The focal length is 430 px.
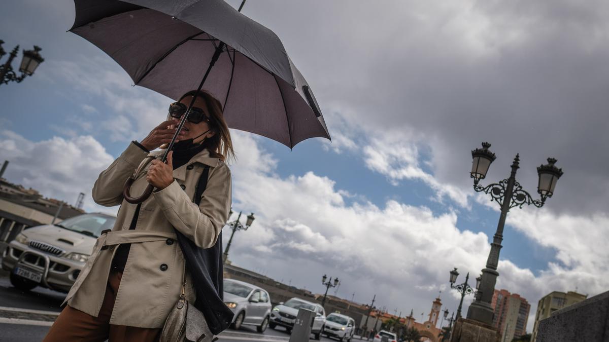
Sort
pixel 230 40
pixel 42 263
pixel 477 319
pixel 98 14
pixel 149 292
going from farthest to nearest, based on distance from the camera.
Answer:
1. pixel 477 319
2. pixel 42 263
3. pixel 98 14
4. pixel 230 40
5. pixel 149 292

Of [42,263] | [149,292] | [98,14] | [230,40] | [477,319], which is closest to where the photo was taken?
[149,292]

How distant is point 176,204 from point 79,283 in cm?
53

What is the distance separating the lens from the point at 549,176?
31.5 feet

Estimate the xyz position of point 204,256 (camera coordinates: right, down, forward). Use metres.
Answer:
(-0.45, 0.39, 1.92)

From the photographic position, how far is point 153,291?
1.74 meters

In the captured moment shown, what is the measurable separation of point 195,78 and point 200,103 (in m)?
0.98

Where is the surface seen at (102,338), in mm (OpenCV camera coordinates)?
(-874, 726, 1842)

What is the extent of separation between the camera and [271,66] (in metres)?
2.25

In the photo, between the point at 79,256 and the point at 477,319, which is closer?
the point at 79,256

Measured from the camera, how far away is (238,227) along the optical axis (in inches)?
952

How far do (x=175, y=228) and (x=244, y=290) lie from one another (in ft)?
36.2

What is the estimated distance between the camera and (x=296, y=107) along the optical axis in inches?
118

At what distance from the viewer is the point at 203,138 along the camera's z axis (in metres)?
2.15

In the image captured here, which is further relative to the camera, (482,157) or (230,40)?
(482,157)

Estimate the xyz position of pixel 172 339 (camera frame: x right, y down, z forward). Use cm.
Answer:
(-53, 68, 172)

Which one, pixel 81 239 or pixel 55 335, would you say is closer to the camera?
pixel 55 335

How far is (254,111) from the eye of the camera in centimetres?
304

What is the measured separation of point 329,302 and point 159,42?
57439 mm

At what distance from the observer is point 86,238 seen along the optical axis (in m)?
6.87

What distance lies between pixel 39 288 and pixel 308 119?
7570 mm

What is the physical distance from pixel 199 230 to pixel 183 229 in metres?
0.06

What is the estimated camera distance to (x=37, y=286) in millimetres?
7891
